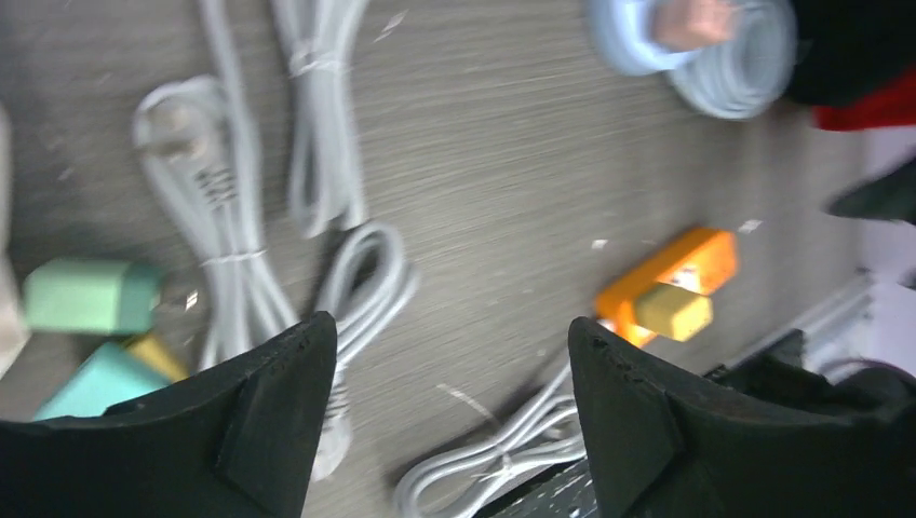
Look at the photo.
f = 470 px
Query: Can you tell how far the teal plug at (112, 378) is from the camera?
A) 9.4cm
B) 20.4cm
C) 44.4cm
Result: B
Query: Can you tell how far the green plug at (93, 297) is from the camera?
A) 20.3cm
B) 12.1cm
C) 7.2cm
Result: A
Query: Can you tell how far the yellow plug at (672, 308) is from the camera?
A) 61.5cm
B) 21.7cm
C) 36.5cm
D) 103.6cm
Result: C
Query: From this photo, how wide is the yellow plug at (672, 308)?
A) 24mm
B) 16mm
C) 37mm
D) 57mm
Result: D
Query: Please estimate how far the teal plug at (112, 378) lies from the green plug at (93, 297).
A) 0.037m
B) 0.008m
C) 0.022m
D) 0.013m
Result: A
